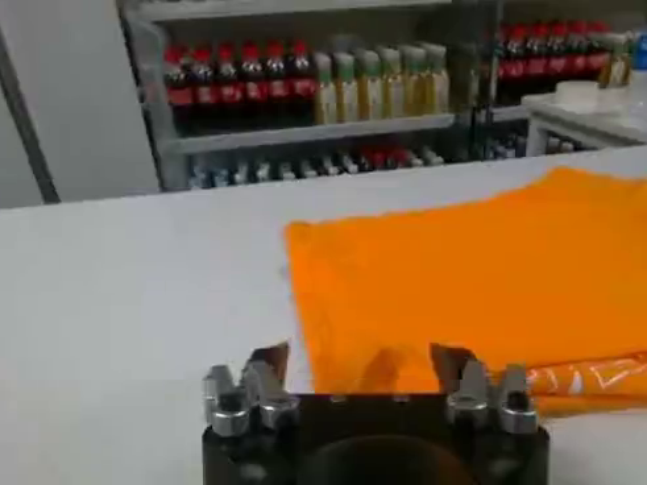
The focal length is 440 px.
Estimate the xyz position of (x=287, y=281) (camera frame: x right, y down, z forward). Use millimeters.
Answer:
(-33, 37, 413)

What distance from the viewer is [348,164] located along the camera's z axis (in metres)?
1.47

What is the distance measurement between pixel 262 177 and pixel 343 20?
64.5 centimetres

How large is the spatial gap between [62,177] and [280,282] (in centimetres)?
184.3

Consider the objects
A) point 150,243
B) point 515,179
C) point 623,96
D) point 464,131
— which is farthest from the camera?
point 464,131

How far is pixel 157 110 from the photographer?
4.060ft

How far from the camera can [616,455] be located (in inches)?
8.83

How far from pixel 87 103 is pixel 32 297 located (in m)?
1.62

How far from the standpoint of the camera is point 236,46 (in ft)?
4.35

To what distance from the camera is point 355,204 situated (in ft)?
1.87

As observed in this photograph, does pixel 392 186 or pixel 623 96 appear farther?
pixel 623 96

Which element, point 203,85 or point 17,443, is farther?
point 203,85

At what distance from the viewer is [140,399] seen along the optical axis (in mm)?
289

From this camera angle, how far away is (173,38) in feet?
4.88

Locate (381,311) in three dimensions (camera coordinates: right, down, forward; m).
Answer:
(0.048, 0.056, 0.354)

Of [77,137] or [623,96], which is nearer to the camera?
[623,96]

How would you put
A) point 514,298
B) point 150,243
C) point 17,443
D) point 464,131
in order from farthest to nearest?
point 464,131
point 150,243
point 514,298
point 17,443

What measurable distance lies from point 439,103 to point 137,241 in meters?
1.13

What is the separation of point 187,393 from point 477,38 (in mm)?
1248

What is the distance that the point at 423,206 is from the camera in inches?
21.67

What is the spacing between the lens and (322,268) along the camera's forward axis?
0.42m

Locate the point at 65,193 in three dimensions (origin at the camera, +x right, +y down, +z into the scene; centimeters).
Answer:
(-112.0, -21.4, 191.0)

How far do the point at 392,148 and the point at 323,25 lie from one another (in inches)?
19.42
